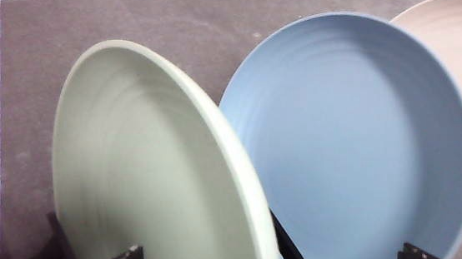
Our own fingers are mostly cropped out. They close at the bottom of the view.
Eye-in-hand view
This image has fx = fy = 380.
Prompt: What's the distance from my viewpoint to the blue plate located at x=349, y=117? [m] Use a full sentence.
Response: The depth of the blue plate is 0.262 meters.

Prompt: Would you need to slide right to line up with the blue plate? Reply YES or NO.
Response: YES

Prompt: How far above or below the gripper's pointing line is the blue plate in the wrist camera image? [m] Use a full sentence.
Response: The up/down offset of the blue plate from the tool axis, in the gripper's own frame, is 0.021 meters up.

